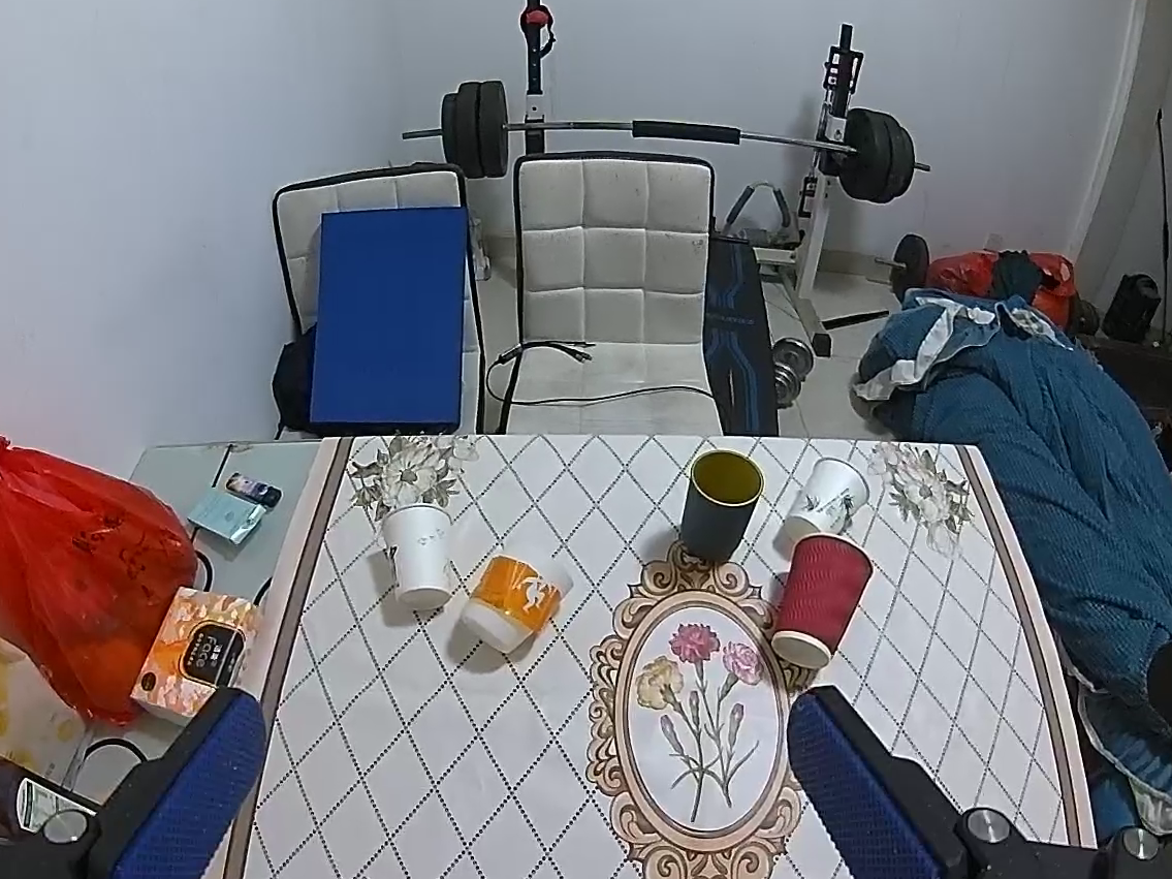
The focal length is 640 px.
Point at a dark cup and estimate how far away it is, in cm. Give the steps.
Pixel: (719, 500)
Edges: (699, 558), (735, 452)
Size in pixels = √((735 − 699)² + (558 − 452)²) = 112 px
Physical size ≈ 11.1 cm
Distance from the camera = focal length × physical size ÷ size in pixels = 640 × 11.1 ÷ 112 = 63.4 cm
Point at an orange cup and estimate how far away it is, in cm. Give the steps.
Pixel: (514, 601)
Edges: (483, 640), (545, 555)
Size in pixels = √((545 − 483)² + (640 − 555)²) = 105 px
Physical size ≈ 9.3 cm
Distance from the camera = focal length × physical size ÷ size in pixels = 640 × 9.3 ÷ 105 = 56.7 cm
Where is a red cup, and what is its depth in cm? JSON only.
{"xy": [819, 598], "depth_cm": 52.4}
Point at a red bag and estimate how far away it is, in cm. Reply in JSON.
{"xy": [56, 562], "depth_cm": 47.5}
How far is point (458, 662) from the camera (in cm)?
57.6
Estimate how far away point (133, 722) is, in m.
0.536
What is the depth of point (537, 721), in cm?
53.6
